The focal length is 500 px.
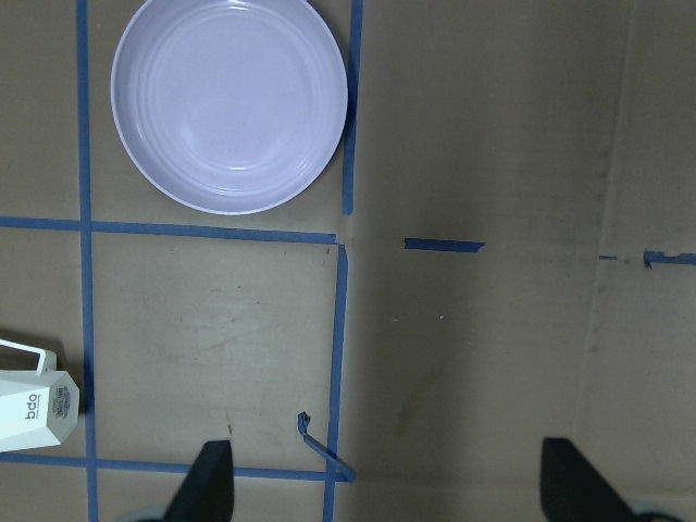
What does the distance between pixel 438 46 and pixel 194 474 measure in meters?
0.41

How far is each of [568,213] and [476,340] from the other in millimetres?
145

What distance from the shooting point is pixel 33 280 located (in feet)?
1.56

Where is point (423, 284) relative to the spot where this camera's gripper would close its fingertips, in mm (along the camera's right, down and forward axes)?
(55, -36, 313)

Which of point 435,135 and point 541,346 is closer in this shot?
point 435,135

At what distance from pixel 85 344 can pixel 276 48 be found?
0.33 m

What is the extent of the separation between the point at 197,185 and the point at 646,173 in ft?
1.33

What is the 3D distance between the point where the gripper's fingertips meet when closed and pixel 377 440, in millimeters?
361

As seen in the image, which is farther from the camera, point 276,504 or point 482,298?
point 276,504

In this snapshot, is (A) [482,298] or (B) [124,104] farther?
(A) [482,298]

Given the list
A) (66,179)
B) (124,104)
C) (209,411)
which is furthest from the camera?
(209,411)

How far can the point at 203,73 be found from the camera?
0.44 meters

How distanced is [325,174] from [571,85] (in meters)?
0.23

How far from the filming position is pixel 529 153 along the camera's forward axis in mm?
454

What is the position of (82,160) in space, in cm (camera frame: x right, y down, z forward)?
(-24.6, -9.1, 45.6)

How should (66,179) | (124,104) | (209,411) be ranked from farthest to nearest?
(209,411) → (66,179) → (124,104)

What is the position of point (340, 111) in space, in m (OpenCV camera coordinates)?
(-0.010, -0.128, 0.431)

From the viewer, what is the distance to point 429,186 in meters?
0.46

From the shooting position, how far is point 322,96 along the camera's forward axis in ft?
1.44

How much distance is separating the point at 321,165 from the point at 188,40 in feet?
0.52

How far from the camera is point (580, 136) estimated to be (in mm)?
451

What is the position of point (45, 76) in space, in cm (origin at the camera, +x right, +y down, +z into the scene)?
(-27.3, -16.3, 44.4)

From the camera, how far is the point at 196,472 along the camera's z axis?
12.5cm

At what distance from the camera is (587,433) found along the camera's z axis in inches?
19.61

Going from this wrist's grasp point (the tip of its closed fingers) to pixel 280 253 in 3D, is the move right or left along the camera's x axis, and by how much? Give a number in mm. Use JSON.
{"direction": "left", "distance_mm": 80}

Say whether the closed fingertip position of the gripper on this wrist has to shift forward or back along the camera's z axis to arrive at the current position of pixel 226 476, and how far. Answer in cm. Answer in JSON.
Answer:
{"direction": "back", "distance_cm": 2.2}

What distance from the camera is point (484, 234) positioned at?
466 mm
